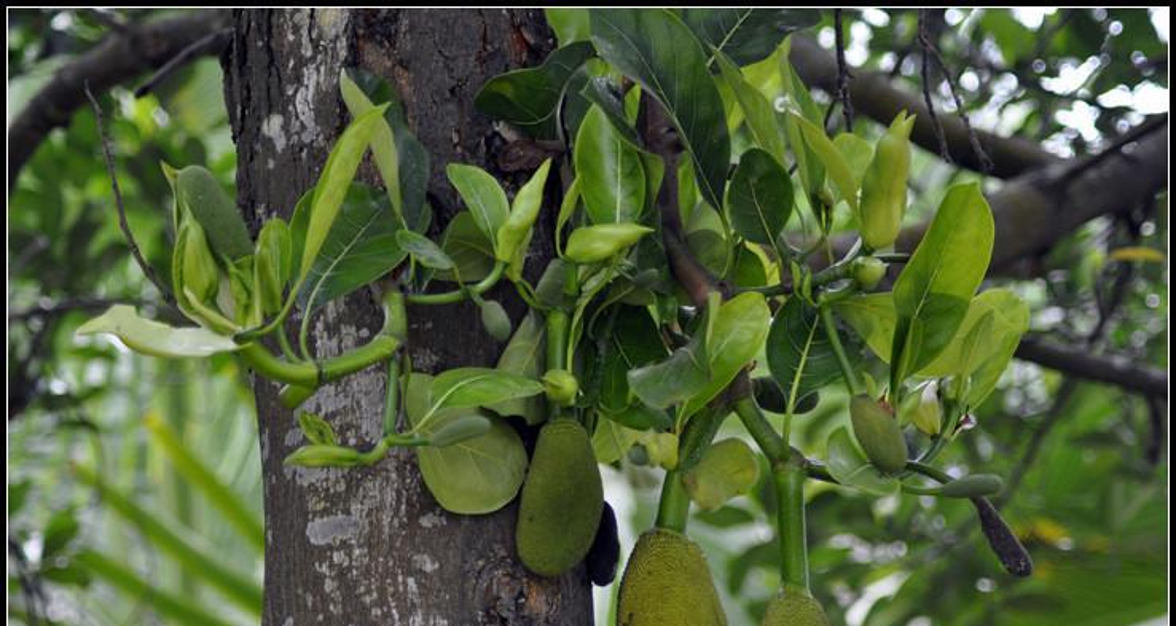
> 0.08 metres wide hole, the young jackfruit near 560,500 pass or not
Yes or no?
yes
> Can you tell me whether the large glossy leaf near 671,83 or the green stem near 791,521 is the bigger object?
large glossy leaf
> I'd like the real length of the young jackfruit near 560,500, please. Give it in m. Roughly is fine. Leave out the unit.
0.1
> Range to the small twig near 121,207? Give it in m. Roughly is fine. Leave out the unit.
1.4
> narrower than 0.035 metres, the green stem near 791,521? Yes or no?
yes
